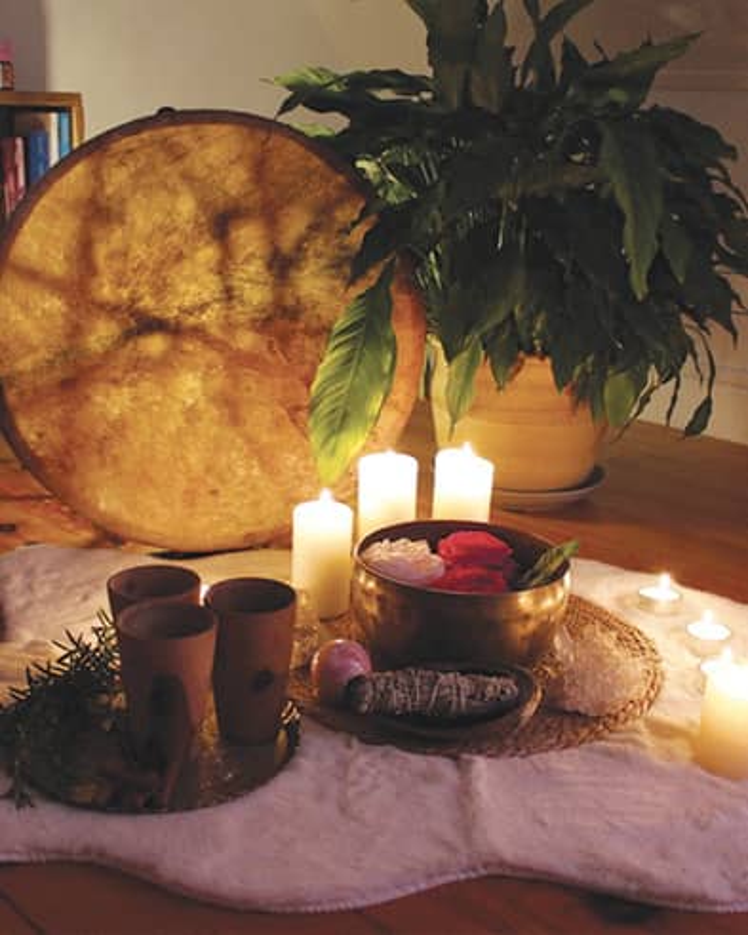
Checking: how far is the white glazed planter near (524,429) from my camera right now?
204.0 cm.
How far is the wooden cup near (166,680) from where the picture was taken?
128.4 cm.
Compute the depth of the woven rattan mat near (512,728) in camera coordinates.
141.2 cm.
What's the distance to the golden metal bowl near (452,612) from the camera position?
143.7 cm.
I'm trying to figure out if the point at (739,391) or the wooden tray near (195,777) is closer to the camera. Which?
The wooden tray near (195,777).
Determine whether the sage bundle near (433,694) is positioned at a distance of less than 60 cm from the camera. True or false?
False.
